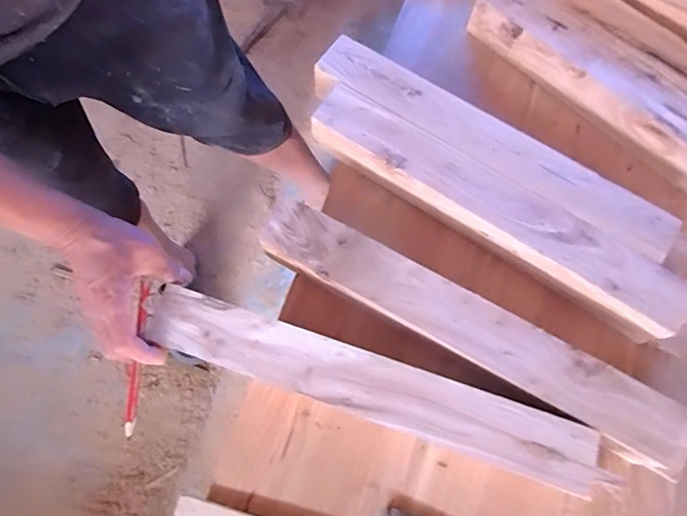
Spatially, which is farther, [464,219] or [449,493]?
[464,219]

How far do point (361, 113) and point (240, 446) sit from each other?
1.268ft

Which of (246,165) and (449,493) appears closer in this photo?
(449,493)

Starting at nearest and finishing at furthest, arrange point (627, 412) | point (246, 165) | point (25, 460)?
point (627, 412) → point (25, 460) → point (246, 165)

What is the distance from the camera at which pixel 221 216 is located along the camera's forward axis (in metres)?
1.209

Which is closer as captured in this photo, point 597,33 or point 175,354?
point 597,33

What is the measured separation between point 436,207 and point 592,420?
25.6cm

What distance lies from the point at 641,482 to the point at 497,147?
36.7 centimetres

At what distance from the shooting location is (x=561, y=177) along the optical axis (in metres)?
0.526

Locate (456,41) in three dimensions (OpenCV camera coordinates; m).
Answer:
(0.159, -0.305, 0.666)

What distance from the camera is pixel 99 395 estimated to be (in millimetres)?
1059

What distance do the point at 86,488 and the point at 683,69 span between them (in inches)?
50.18

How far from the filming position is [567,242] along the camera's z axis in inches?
19.74

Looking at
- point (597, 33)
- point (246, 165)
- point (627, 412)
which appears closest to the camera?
point (627, 412)

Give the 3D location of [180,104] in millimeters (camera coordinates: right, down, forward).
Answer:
(-232, -218, 658)

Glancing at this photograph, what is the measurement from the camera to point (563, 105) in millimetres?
626

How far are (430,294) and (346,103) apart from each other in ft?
0.788

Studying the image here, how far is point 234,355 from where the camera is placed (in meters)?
0.458

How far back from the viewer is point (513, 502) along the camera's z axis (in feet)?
1.564

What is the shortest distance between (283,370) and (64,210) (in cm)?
25.0

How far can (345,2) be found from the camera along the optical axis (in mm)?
1483

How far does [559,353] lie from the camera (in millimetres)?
466

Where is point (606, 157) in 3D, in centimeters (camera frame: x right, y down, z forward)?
(33.4, -12.8, 61.5)
